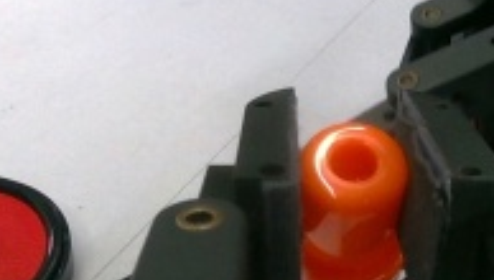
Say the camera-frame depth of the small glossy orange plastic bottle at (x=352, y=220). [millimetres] About 95 millimetres.
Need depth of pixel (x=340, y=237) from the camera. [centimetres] About 9.8 centimetres.
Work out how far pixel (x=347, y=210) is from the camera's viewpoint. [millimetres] About 94 millimetres.
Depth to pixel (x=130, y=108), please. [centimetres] About 25.9 centimetres.
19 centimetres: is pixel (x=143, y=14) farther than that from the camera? Yes.
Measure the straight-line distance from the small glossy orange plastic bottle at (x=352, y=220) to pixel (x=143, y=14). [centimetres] About 25.4 centimetres.
